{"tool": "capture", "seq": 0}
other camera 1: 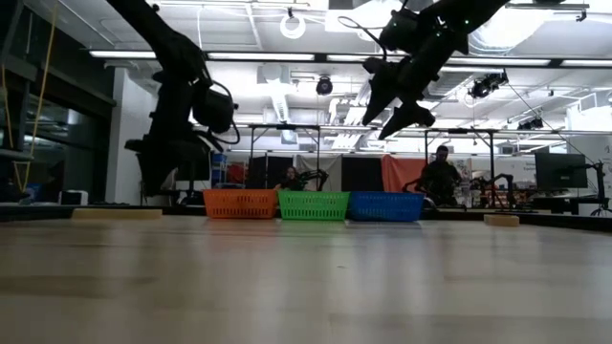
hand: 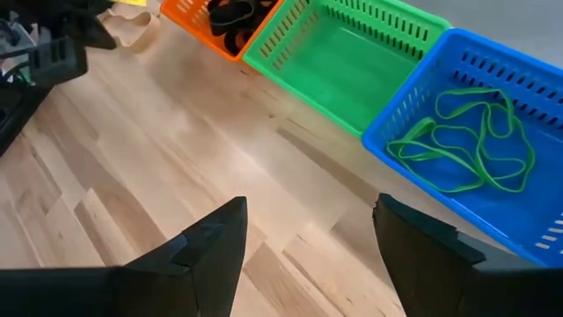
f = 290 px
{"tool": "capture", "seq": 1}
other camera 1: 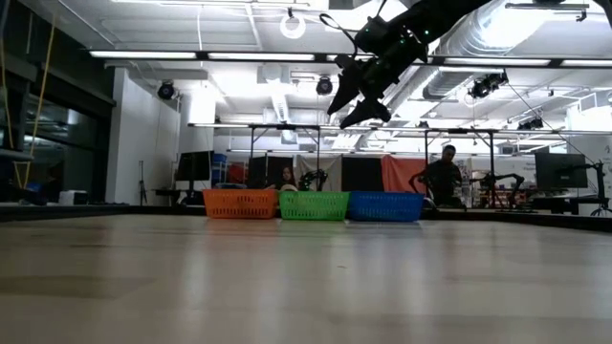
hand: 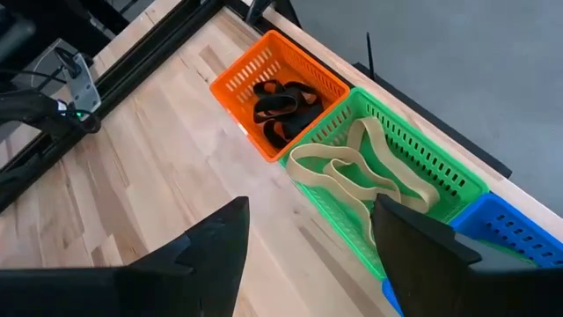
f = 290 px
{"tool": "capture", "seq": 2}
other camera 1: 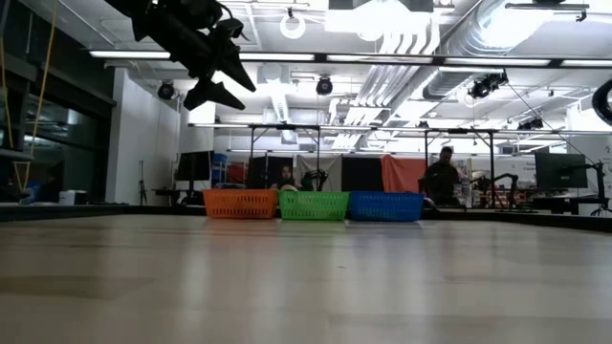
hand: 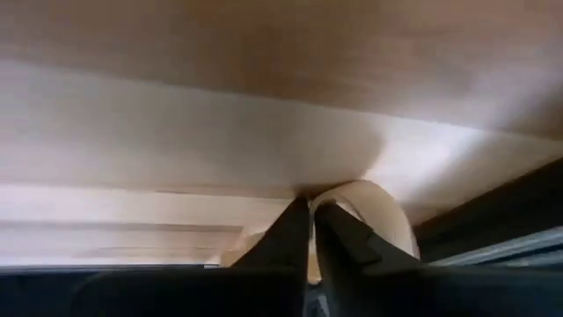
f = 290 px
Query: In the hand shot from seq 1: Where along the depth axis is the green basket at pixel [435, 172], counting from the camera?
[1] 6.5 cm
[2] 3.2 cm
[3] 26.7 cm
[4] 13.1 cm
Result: [3]
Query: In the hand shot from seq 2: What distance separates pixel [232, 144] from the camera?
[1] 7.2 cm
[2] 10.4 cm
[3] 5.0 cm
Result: [1]
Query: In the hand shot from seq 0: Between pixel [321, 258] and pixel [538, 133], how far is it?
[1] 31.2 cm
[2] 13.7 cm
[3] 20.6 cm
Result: [3]
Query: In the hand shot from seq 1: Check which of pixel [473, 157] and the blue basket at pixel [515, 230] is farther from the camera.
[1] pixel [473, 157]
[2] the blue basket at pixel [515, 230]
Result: [1]
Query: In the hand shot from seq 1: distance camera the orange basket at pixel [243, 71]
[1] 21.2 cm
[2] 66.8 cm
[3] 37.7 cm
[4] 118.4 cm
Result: [3]
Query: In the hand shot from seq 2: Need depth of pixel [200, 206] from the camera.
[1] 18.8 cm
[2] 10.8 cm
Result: [2]
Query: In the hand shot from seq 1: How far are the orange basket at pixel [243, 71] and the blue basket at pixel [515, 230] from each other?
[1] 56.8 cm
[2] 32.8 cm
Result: [2]
